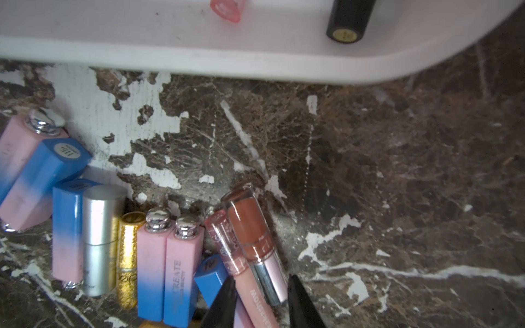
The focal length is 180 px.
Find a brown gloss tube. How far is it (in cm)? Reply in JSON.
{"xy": [249, 227], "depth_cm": 11.7}
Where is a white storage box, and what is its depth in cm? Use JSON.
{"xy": [256, 62], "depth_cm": 5.1}
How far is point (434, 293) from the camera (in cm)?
13.7
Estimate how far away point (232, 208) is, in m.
0.117
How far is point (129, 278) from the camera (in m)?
0.135
